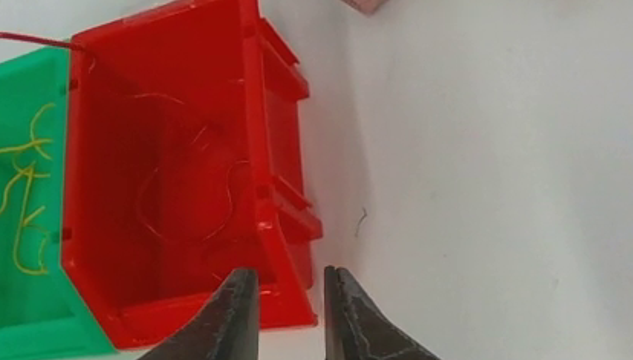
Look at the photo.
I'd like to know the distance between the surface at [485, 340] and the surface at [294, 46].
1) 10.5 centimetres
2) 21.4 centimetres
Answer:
2
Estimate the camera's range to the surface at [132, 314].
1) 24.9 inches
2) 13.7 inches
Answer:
2
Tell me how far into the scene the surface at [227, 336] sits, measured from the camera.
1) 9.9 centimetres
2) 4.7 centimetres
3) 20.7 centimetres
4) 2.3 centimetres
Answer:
1
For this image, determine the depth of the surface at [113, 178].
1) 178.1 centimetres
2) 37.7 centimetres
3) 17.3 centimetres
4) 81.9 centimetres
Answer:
2
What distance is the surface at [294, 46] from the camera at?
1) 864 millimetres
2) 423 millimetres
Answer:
2
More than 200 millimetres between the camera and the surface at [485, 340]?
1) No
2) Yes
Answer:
2
